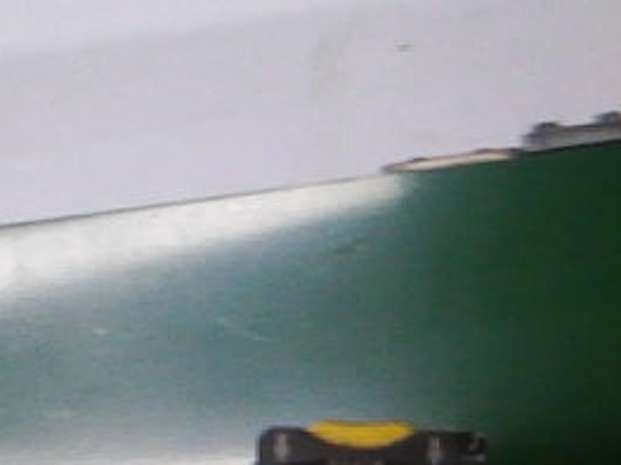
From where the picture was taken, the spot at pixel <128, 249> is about 27.9 centimetres away.
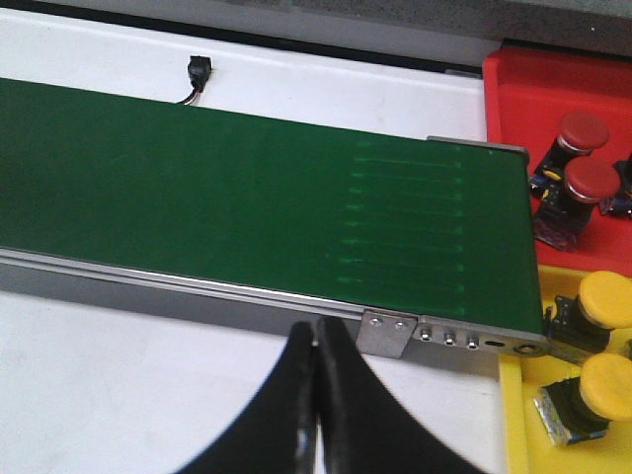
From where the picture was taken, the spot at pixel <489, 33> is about 47.5 centimetres away.
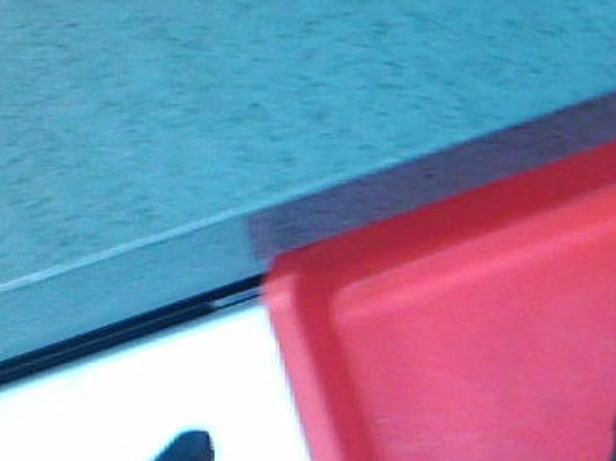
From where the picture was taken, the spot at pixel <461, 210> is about 39.6 centimetres away.
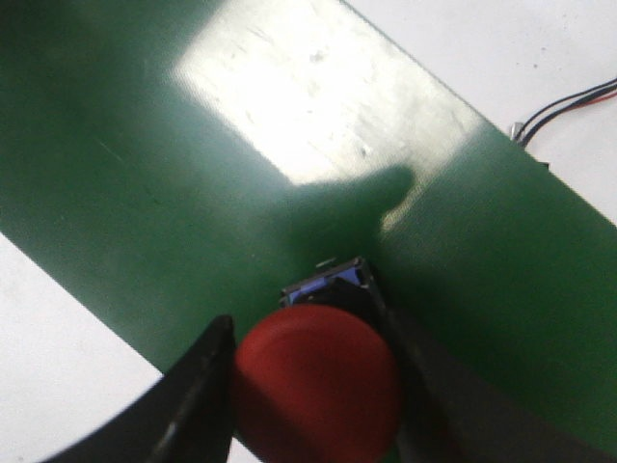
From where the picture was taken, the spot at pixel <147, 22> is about 17.8 centimetres away.
